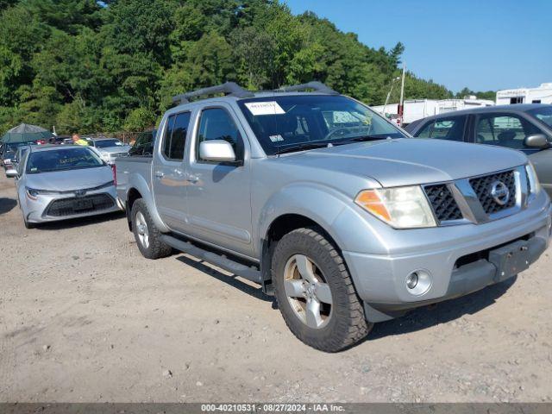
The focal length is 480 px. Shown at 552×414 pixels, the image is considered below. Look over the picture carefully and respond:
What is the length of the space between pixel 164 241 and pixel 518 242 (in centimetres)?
375

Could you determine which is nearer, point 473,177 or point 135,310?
point 473,177

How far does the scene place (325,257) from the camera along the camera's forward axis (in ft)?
10.3

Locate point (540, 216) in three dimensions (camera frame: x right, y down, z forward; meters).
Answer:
(1.86, 0.06, 3.40)

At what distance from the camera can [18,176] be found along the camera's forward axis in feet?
34.1

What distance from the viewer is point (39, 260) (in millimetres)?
6688

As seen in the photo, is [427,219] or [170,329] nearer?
[427,219]

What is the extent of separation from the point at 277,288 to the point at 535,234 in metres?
1.88

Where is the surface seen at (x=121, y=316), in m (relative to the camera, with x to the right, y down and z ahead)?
(-1.42, 1.00, 4.43)

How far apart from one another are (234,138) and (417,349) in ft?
7.30

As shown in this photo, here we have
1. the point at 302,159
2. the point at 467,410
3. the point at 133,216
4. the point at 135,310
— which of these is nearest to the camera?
the point at 467,410

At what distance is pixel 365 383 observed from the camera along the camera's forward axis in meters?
3.03

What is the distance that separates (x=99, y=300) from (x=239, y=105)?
7.97ft

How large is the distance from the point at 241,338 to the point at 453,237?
184 centimetres

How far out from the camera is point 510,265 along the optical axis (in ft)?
10.2

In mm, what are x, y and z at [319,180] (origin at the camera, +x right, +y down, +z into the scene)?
(290, -175, 3211)

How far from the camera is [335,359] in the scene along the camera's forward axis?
3350 millimetres

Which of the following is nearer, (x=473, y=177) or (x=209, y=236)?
(x=473, y=177)

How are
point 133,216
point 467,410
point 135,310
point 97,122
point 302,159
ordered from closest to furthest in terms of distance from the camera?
point 467,410 → point 302,159 → point 135,310 → point 133,216 → point 97,122

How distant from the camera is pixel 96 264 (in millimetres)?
6270

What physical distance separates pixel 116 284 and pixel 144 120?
5779 centimetres

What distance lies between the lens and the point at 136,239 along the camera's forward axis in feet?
21.0

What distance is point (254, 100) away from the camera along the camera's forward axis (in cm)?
429
